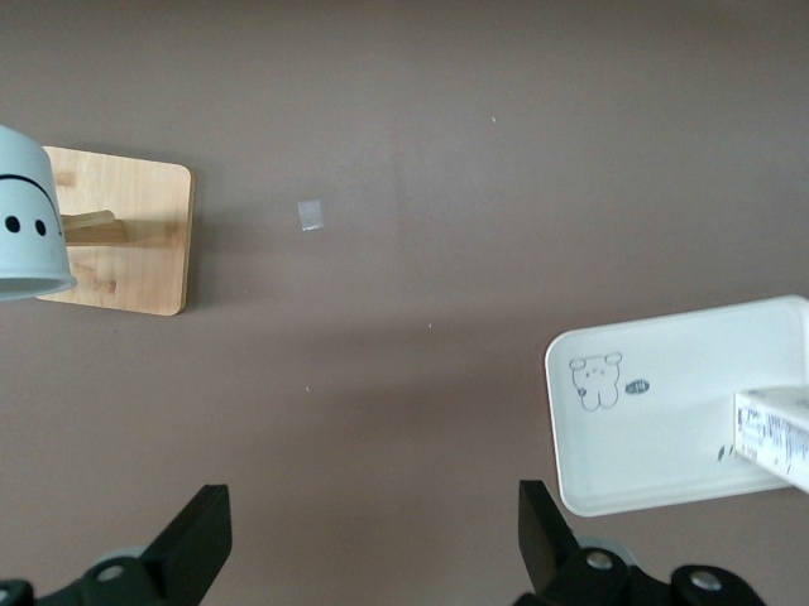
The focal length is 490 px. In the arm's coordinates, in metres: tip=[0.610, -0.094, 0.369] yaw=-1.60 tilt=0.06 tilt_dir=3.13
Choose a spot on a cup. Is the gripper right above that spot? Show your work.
Cup: at (27, 215)
Going straight down, the gripper lands at: (398, 315)
Gap right in the image ~ -0.196 m
Gap up in the image ~ 0.101 m
Image right, in the arm's axes = (cos(yaw), sin(yaw)) = (cos(-1.60), sin(-1.60)) = (-0.029, -1.000)
Image up, in the arm's axes = (-sin(yaw), cos(yaw)) = (1.000, -0.029)
Move = gap right * image right + gap up * image up = -0.196 * (-0.029, -1.000) + 0.101 * (1.000, -0.029) = (0.107, 0.193) m
Goal = tip + move = (0.610, -0.094) + (0.107, 0.193) = (0.717, 0.099) m
Distance to move = sqrt(0.107**2 + 0.193**2) = 0.221 m
Lined up (within 0.02 m)? 0.221 >= 0.02, so no
